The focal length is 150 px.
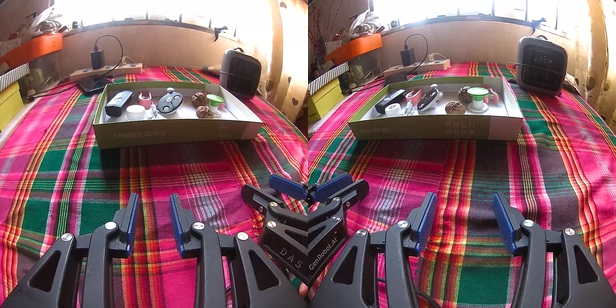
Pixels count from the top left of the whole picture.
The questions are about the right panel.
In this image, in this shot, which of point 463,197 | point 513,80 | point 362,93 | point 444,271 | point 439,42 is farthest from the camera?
point 439,42

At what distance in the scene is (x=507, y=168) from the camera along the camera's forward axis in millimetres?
149

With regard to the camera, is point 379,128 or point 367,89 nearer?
point 379,128

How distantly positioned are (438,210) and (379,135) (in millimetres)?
136

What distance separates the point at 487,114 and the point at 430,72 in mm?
312

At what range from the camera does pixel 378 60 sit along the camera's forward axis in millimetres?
511

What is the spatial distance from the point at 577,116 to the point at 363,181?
37.6 centimetres

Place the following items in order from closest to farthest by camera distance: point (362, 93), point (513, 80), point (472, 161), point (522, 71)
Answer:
point (472, 161), point (522, 71), point (513, 80), point (362, 93)

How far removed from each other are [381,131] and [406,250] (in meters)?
0.16

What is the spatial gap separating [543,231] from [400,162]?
0.508ft

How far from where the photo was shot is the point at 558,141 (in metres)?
0.17

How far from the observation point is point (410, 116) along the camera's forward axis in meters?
0.16

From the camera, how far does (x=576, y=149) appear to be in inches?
6.45

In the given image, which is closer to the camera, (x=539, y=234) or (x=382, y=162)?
(x=539, y=234)

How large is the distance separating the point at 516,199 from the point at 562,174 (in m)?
0.07

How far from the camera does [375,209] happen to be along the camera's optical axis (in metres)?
0.12

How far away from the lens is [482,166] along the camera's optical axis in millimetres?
152

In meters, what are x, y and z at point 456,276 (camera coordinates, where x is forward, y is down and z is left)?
(0.080, 0.091, 0.005)

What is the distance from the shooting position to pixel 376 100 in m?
0.23

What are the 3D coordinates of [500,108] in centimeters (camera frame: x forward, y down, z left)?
(22.9, -7.6, -6.4)

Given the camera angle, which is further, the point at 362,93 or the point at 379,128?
the point at 362,93

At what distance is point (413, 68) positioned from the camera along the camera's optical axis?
0.43 meters

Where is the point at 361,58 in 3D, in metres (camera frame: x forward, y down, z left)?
(0.400, -0.404, 0.419)
